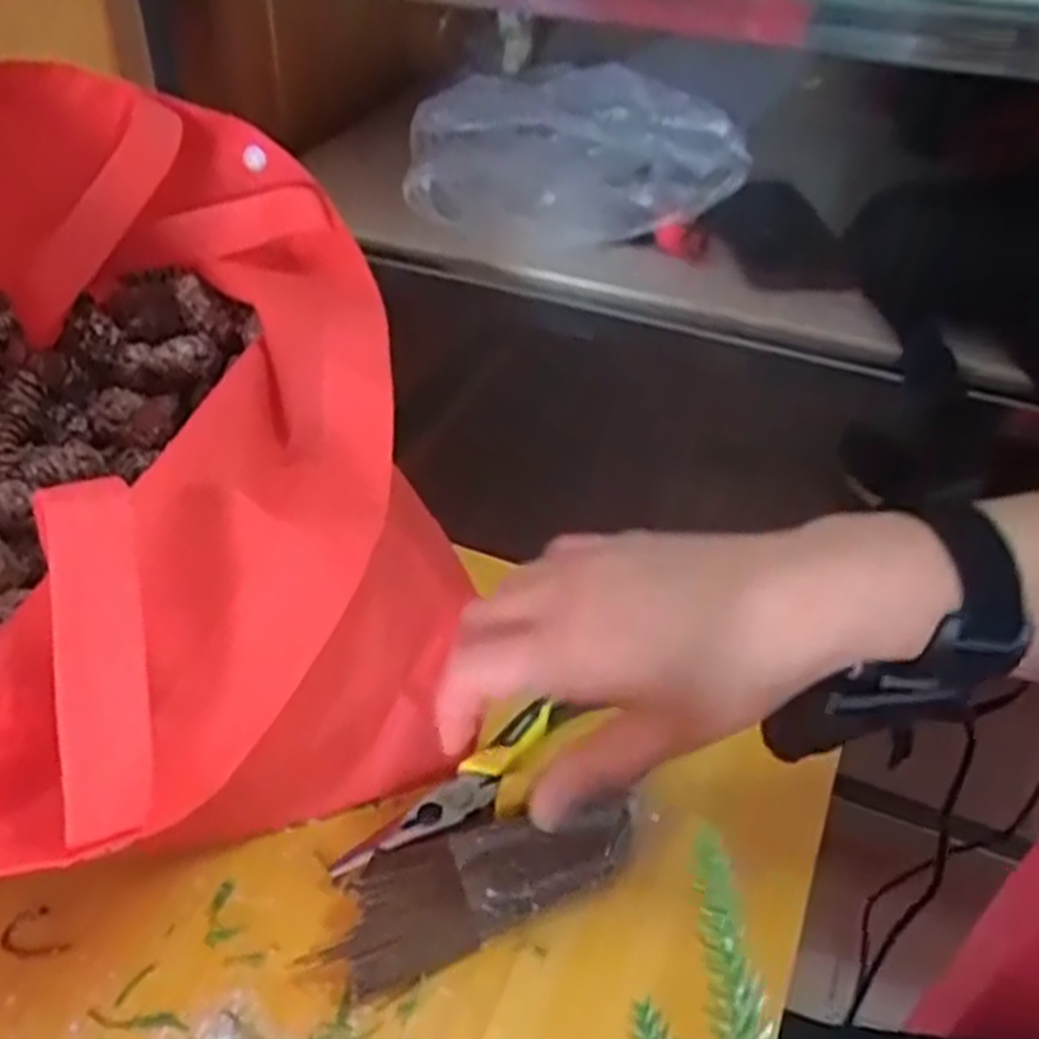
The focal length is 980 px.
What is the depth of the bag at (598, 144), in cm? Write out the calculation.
Edge pixels: (410, 153), (751, 155)
Physical span: about 23.9 cm
Span in pixels = sqrt((751 - 410)^2 + (155 - 153)^2) = 341 px
Depth = focal length * physical span / span in pixels = 980 * 23.9 / 341 = 68.7 cm
